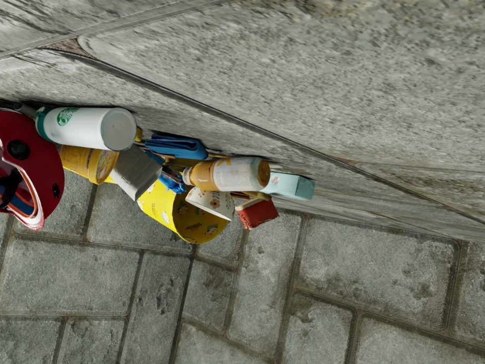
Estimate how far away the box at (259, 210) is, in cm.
122.3
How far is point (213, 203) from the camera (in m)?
1.045
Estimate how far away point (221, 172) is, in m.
0.961
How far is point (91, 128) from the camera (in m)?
0.768
